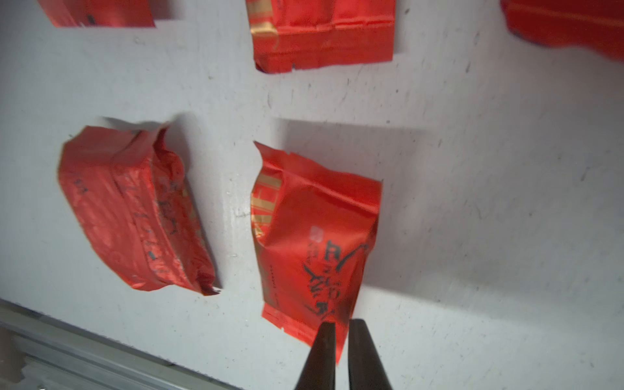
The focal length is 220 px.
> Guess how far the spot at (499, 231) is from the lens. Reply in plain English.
Maybe 91 mm.
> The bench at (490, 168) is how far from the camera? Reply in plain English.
Roughly 85 mm.
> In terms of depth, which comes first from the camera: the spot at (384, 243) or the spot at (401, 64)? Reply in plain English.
The spot at (401, 64) is nearer the lens.
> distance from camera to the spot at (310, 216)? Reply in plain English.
It's roughly 84 mm from the lens.
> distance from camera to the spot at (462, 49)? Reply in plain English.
Depth: 75 mm.
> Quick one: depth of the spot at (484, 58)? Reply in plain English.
The spot at (484, 58) sits about 74 mm away.
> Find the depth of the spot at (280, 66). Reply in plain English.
85 mm.
